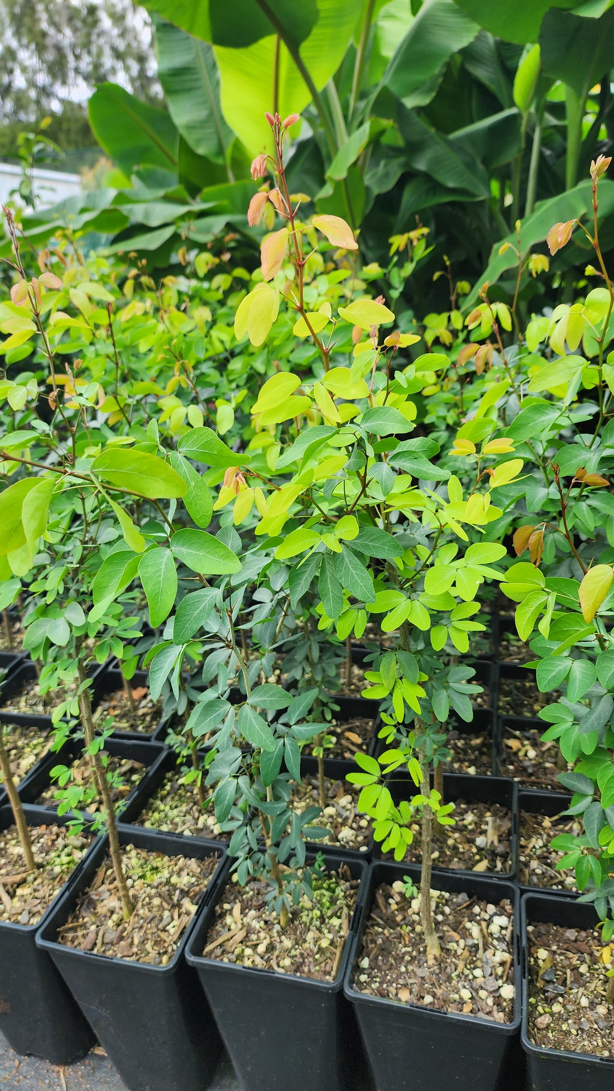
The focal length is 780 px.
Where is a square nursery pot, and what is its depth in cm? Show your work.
Location: (111, 749)
Edges: (20, 784), (164, 757)
Size in the image = √((164 - 20)² + (784 - 757)²) = 147 px
Physical size ≈ 12.5 cm
Distance from the camera = focal length · physical size / size in the image = 780 · 12.5 / 147 = 66.3 cm
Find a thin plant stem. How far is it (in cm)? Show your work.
Location: (101, 785)
Edges: (77, 652), (128, 919)
Size in the image = √((128 - 77)² + (919 - 652)²) = 272 px
Physical size ≈ 18.4 cm
Distance from the camera = focal length · physical size / size in the image = 780 · 18.4 / 272 = 52.8 cm
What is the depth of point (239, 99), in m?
0.99
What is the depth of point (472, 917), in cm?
51.3
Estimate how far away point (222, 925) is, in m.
0.52
